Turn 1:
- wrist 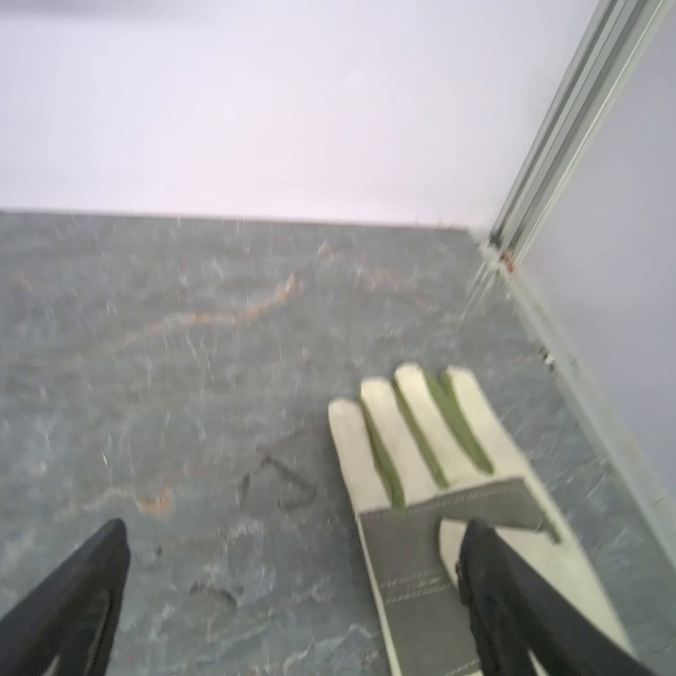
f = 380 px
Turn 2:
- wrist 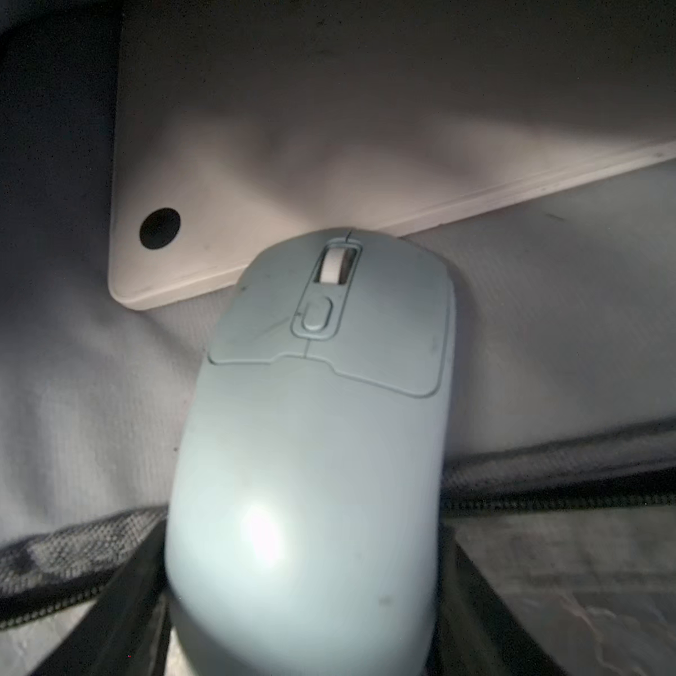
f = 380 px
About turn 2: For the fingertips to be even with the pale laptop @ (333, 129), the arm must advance 3.3 inches.
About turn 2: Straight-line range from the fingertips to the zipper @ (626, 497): 3.3 inches.
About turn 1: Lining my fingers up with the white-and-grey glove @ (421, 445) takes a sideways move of 3.7 inches right.
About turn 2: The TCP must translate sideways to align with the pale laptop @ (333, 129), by 0.6 inches right.
